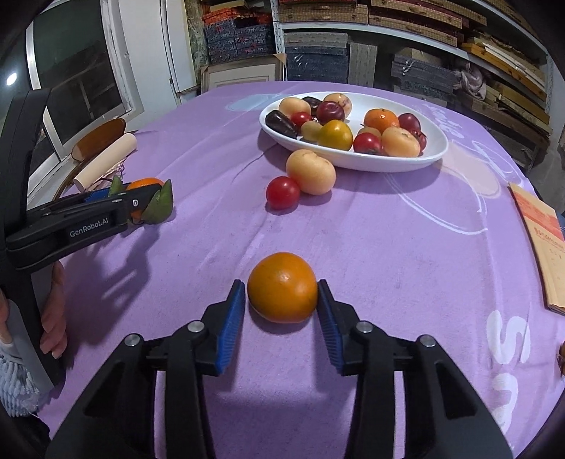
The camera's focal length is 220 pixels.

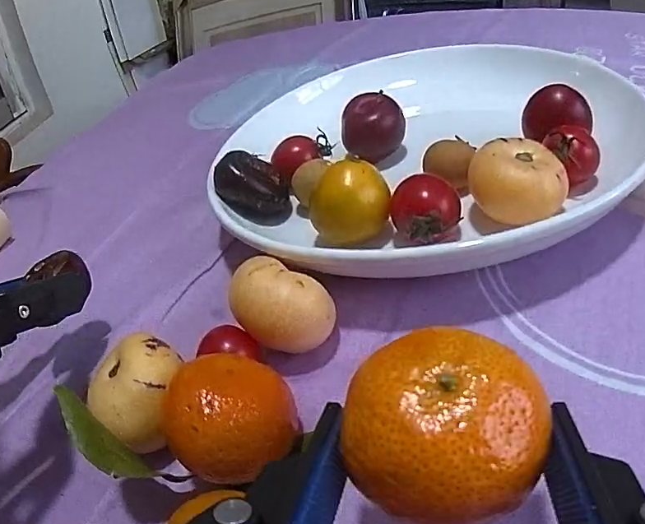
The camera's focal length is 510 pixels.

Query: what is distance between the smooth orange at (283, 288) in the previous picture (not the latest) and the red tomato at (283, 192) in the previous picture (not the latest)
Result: 8.8 cm
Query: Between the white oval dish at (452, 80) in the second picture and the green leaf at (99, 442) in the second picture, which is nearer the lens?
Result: The green leaf
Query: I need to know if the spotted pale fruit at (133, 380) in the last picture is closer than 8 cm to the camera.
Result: No
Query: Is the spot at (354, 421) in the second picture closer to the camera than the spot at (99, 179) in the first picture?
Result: Yes
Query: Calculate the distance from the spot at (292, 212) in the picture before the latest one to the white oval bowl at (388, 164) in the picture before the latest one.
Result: 9.8 cm
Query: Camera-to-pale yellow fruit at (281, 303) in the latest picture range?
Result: 18.6 cm
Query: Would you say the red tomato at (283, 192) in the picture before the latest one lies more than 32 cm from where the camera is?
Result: No
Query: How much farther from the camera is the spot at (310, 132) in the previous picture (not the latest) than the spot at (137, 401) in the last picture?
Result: 5.8 cm
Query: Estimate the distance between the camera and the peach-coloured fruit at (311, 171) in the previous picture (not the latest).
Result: 16.7 cm
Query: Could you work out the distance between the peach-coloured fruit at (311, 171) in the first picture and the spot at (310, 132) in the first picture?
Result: 9.3 cm
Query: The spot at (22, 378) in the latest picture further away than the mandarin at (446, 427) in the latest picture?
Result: Yes
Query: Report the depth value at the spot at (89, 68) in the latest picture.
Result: 137.6 cm
